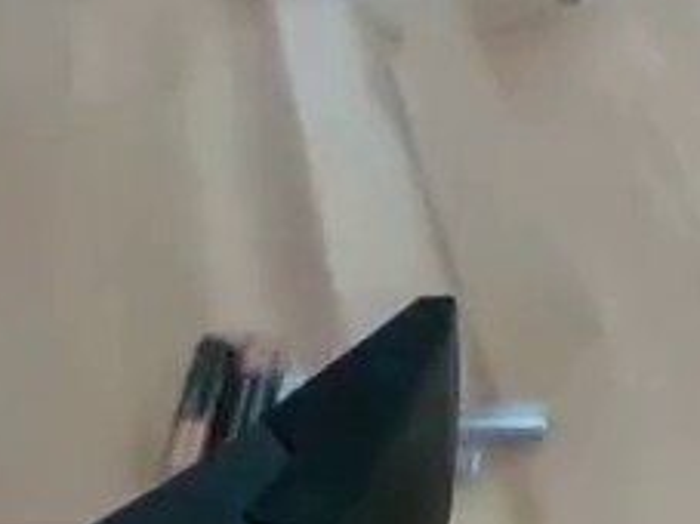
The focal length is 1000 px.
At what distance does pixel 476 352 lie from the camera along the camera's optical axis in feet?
1.20

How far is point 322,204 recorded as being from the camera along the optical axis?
16.27 inches

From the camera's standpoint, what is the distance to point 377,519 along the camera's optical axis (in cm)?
7.2

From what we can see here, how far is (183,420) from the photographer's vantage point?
1.122 feet

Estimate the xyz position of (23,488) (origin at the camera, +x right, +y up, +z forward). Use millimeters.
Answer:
(-98, -68, 335)

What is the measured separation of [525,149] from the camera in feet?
1.43

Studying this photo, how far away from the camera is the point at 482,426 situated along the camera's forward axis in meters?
0.34

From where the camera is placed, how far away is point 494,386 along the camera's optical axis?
0.36 meters

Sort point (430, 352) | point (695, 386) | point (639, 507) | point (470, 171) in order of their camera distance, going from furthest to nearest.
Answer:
point (470, 171)
point (695, 386)
point (639, 507)
point (430, 352)

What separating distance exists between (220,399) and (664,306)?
0.17 meters

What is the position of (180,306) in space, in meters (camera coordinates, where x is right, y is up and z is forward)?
(-0.059, -0.015, 0.381)

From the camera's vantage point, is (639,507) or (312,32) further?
(312,32)

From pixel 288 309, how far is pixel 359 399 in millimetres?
298

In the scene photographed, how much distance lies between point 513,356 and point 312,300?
77 mm

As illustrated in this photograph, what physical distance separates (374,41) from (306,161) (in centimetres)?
8.9

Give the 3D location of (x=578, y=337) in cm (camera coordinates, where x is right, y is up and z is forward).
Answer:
(8.6, -2.8, 36.9)

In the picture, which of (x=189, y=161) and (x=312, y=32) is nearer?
(x=189, y=161)

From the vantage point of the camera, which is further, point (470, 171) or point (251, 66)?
point (251, 66)

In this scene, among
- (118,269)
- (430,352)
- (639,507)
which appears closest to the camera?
(430,352)

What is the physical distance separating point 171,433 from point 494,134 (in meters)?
0.19

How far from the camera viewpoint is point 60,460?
0.34 m

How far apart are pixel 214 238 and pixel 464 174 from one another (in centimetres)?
10.7

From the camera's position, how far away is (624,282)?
0.39 metres
